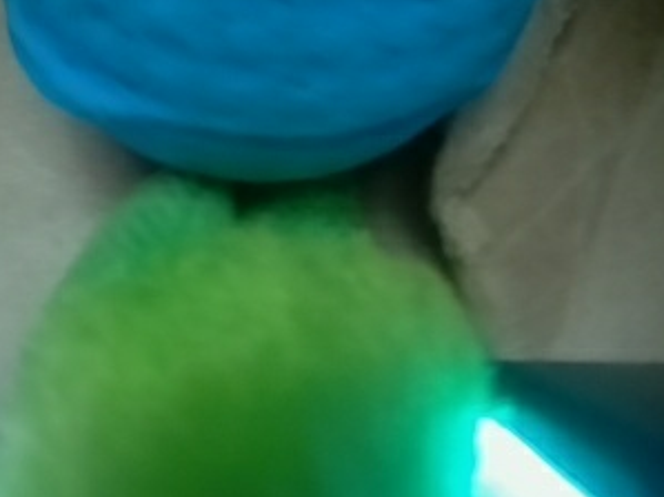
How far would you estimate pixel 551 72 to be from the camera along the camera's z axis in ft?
0.281

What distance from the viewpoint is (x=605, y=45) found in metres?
0.087

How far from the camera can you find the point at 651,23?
0.089 m

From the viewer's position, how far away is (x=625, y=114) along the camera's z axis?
88 mm
